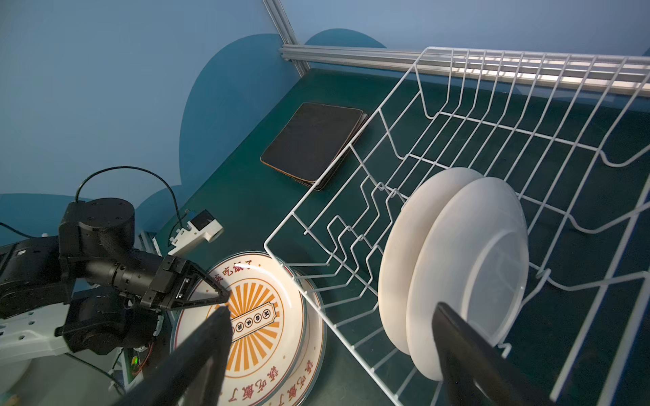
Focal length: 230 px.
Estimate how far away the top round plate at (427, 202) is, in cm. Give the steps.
Physical size ≈ 15.8 cm
Opposite edges: (384, 330), (450, 168)
Size in pixels = √((450 - 384)² + (330 - 168)²) = 175 px
Depth = focal length × physical size / size in pixels = 230 × 15.8 / 175 = 20.8 cm
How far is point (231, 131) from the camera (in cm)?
75.9
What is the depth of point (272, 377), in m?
0.315
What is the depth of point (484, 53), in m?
0.373
